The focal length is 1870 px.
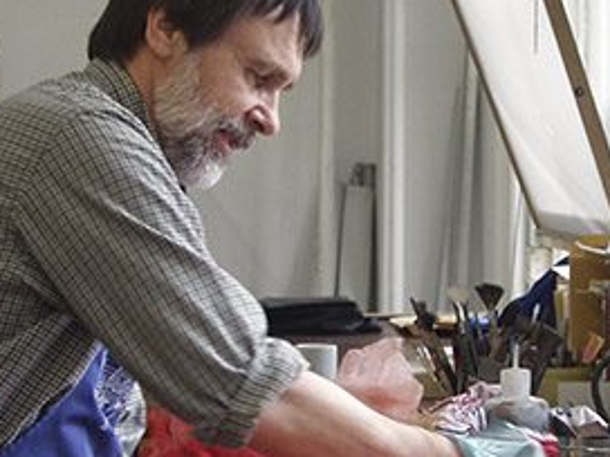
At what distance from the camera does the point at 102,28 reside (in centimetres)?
201

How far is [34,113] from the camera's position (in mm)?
1774

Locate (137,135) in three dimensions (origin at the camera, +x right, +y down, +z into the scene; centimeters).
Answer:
(-15, -9, 174)

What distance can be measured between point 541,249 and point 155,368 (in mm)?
3992

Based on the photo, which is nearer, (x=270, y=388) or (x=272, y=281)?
(x=270, y=388)

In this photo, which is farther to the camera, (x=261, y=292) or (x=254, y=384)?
(x=261, y=292)

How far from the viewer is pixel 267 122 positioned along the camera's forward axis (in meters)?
1.97

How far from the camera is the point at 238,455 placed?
3122 millimetres

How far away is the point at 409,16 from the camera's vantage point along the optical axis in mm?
6436

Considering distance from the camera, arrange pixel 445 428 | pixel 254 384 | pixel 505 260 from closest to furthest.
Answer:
pixel 254 384, pixel 445 428, pixel 505 260

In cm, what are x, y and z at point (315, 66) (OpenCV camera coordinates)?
(4, -57, 662)

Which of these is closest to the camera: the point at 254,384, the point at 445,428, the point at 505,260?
the point at 254,384

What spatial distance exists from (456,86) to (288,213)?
30.4 inches

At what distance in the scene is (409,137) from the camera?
6443 mm

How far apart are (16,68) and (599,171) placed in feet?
10.9

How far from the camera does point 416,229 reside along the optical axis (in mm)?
6478

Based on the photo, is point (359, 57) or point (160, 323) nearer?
point (160, 323)

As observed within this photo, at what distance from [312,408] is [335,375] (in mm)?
1938

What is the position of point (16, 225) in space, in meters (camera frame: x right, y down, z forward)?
(-0.27, 0.00, 1.75)

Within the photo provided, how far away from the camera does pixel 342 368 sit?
12.1 feet

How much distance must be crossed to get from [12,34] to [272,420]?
508 centimetres

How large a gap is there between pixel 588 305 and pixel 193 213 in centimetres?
209

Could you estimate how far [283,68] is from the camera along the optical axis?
1.95 m
